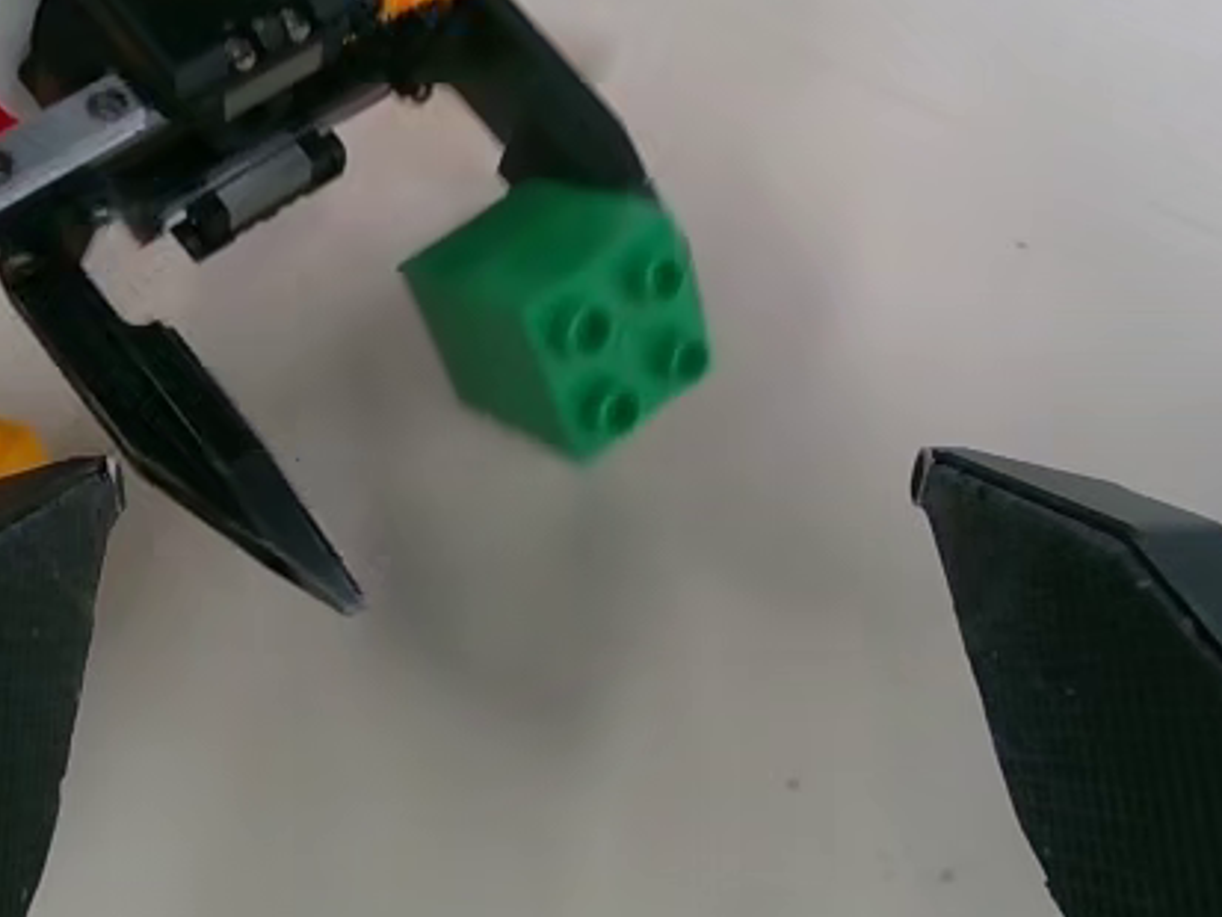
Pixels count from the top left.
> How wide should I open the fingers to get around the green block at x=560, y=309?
4.6 centimetres
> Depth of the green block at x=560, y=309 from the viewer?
17.8 centimetres
